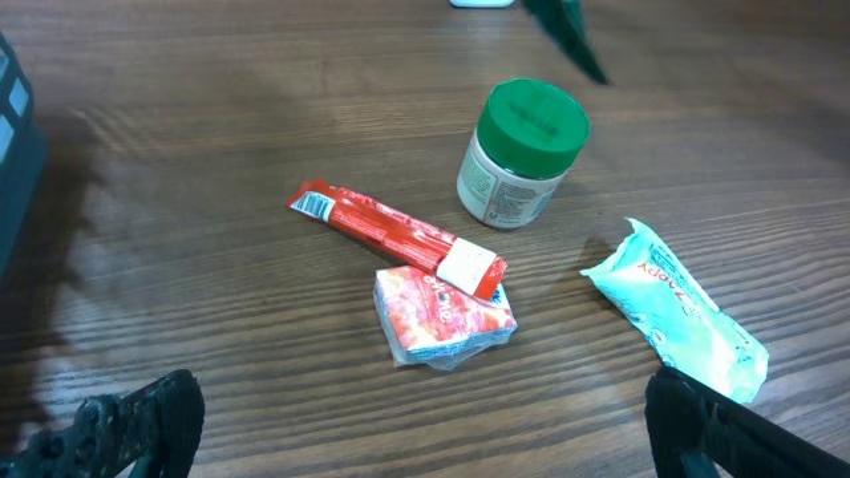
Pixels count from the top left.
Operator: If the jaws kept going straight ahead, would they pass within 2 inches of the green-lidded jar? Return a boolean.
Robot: false
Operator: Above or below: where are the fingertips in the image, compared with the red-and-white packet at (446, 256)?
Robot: below
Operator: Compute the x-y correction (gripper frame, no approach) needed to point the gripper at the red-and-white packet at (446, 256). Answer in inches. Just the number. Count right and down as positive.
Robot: (0.5, 1.9)
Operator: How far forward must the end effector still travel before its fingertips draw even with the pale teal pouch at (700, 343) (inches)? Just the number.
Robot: 5.7
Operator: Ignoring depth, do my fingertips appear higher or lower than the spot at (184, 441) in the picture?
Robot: higher
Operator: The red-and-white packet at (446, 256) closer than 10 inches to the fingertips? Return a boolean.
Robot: true
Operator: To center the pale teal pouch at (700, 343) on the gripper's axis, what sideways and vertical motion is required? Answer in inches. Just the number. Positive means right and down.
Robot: (6.8, 4.2)
